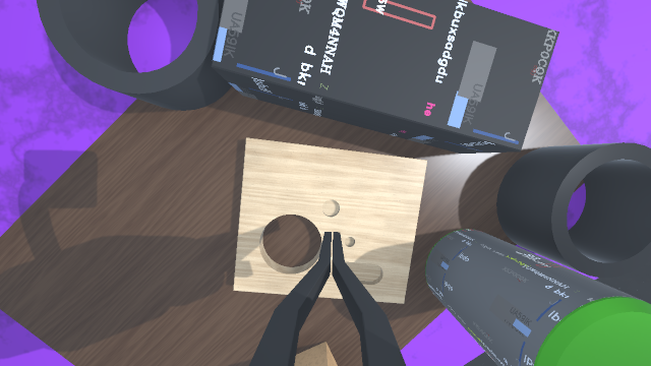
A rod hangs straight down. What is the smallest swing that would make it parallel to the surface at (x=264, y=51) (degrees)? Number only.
90

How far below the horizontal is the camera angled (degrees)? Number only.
83

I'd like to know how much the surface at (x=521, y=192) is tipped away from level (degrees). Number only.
90

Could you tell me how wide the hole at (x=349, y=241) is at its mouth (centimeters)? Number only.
0.9

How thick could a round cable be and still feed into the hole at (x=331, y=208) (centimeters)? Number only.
1.5

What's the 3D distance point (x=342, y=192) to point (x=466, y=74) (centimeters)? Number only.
11.3

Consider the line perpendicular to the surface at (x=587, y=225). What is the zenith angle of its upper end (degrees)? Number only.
90

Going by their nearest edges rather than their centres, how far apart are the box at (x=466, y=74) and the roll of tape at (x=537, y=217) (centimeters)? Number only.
4.8

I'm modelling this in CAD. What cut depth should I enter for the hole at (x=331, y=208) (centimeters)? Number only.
0.4

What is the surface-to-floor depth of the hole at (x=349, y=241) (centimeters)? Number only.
0.4

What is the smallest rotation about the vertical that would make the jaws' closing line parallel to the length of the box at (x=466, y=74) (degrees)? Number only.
13

